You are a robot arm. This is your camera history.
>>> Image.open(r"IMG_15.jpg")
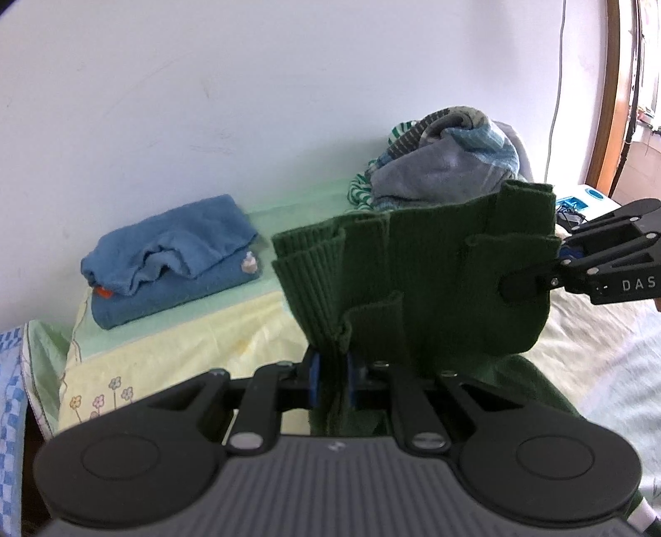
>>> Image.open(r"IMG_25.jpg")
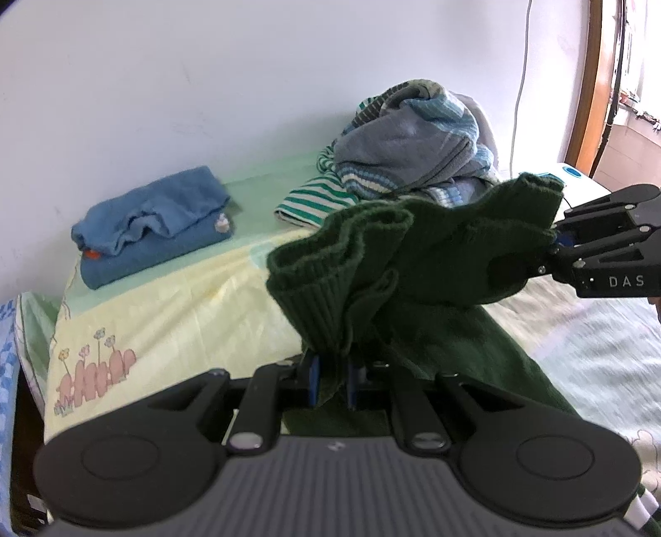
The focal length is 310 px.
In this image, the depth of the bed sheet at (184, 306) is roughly 0.318 meters.
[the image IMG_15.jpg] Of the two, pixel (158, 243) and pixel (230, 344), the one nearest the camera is pixel (230, 344).
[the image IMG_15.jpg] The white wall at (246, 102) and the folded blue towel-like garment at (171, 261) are 0.272 meters apart.
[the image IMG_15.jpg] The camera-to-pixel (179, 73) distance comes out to 0.352 meters.
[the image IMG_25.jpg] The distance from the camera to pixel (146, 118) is 0.407 meters.
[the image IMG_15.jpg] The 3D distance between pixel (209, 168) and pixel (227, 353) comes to 0.310 meters.
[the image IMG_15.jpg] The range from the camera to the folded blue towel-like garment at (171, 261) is 0.334 meters.
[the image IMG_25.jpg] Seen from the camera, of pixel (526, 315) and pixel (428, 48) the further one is pixel (428, 48).
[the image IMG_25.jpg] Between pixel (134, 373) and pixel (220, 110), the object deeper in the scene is pixel (220, 110).
